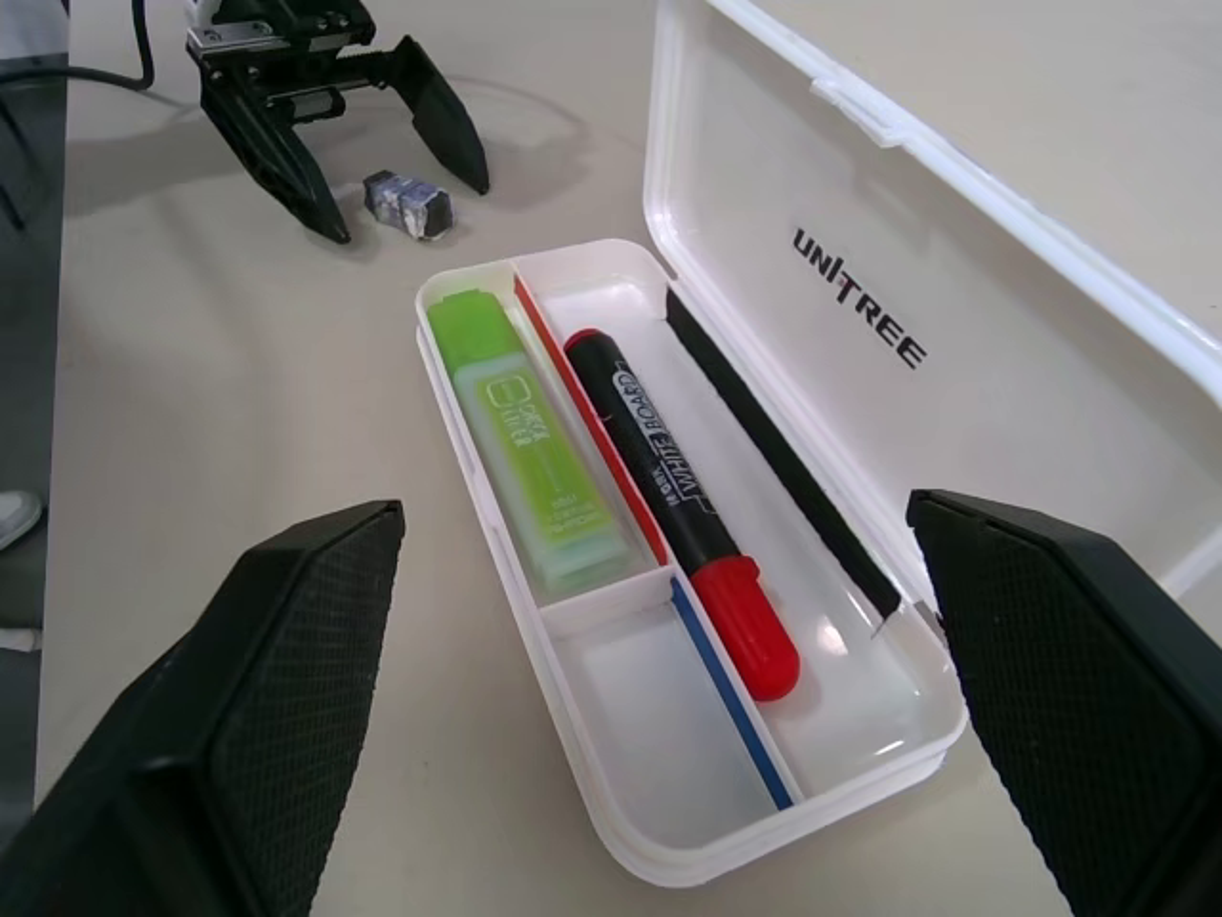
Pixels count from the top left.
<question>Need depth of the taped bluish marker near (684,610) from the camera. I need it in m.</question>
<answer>0.19 m</answer>
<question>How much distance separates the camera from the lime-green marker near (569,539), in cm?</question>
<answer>19 cm</answer>
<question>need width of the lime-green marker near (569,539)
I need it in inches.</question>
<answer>1 in</answer>
